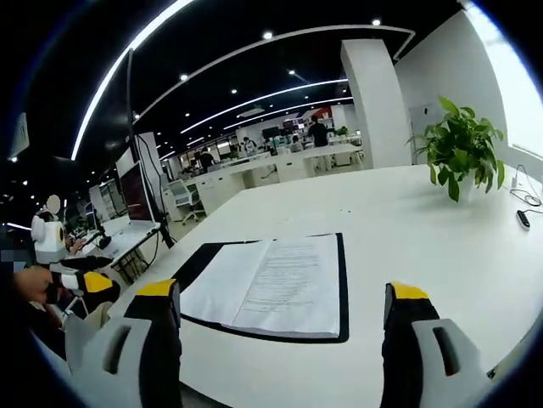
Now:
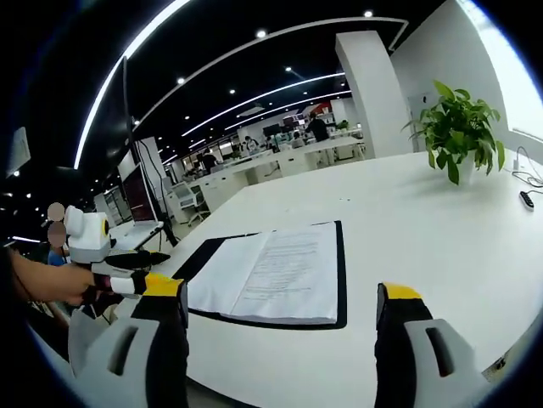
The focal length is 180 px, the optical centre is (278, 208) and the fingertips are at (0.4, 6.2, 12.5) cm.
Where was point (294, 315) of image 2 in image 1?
[297, 329]
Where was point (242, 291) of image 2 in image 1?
[243, 302]
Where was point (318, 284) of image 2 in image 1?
[321, 298]
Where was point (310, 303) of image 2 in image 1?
[313, 317]
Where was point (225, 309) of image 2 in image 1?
[226, 320]
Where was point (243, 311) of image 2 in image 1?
[244, 323]
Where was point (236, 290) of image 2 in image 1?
[237, 300]
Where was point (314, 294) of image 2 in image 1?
[317, 308]
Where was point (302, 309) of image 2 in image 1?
[305, 324]
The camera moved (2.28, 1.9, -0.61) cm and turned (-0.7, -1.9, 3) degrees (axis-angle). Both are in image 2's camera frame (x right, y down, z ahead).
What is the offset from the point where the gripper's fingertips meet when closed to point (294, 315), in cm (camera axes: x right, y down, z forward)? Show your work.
Same point in image 1: (297, 329)
Lens distortion: too large to triangulate
Estimated depth ≈ 24.1 cm
Right of the camera ≈ 2.4 cm
Down from the camera ≈ 16.3 cm
Offset = (right, down, depth) - fingertips = (2.4, 16.3, 24.1) - (0.4, 6.2, 12.5) = (2.0, 10.1, 11.6) cm
Between the fingers? no
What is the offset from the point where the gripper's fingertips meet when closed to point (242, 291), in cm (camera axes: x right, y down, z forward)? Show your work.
Same point in image 1: (243, 302)
Lens distortion: large, but it has little effect on this depth
Without the rotation = (243, 302) rotated by (0.7, 1.9, -3) degrees = (254, 300)
Disparity in x = 254 - 242 = 12 px
Pixels from centre = 254 - 278 = -24 px
Depth = (focal length * move right - pixels from centre * move ahead) / disparity = (180 * 2.28 - (-24) * (-0.61)) / 12 = (410.4 - 14.64) / 12 = 395.76 / 12 = 33.0 cm
Right of the camera ≈ -7.4 cm
Down from the camera ≈ 16.7 cm
Offset = (right, down, depth) - fingertips = (-7.4, 16.7, 33.0) - (0.4, 6.2, 12.5) = (-7.8, 10.5, 20.5) cm
Between the fingers? no
